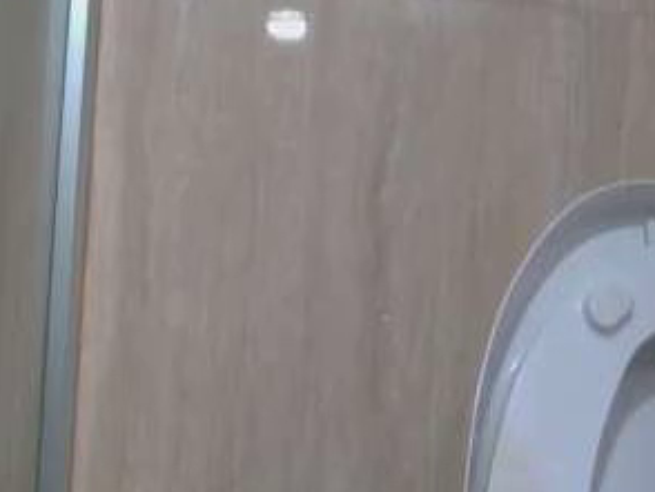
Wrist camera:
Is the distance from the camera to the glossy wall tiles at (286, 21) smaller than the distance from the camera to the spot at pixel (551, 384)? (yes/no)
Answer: no
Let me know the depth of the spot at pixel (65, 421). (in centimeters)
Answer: 81.2
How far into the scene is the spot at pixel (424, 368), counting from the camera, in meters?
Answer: 0.867
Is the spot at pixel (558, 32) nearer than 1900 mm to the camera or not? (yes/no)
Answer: yes
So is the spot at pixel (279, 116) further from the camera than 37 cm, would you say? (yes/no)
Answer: yes
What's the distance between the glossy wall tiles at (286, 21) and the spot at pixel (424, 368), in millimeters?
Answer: 361
